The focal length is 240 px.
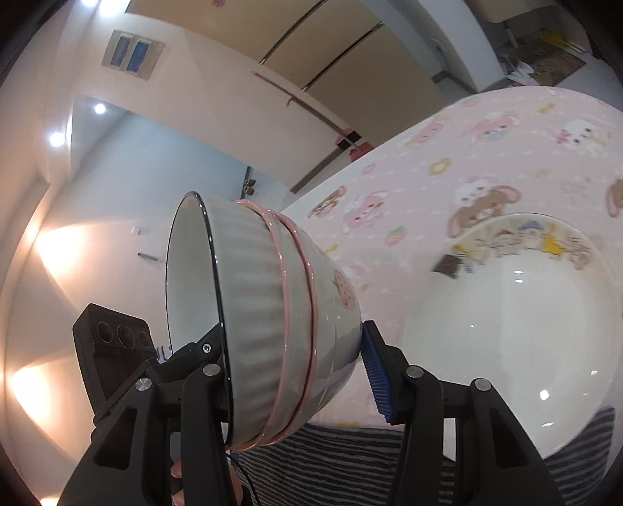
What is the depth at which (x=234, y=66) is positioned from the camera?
1.075 meters

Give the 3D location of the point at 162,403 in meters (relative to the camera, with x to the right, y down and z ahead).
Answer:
(-0.052, 0.049, 0.061)

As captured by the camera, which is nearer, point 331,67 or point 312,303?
point 312,303

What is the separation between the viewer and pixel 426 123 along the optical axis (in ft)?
0.993

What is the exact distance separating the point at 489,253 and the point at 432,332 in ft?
0.303

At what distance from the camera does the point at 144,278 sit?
6.548 ft

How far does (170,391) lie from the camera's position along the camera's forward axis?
0.067m

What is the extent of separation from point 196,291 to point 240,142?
1.822m

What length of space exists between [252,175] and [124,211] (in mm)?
2015

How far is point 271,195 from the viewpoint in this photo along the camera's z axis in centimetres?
255.2

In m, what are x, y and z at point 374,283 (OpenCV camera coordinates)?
(0.081, 0.027, 0.300)

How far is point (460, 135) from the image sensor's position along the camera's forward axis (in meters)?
0.250

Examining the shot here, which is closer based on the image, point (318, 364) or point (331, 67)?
point (318, 364)

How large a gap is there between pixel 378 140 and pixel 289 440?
1.341 m

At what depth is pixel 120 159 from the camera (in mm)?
2091

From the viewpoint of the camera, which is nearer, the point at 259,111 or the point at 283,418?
the point at 283,418

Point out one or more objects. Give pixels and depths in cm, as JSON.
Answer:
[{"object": "white picture-rimmed plate", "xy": [506, 318], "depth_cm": 15.7}]

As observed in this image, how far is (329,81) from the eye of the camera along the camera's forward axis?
854mm
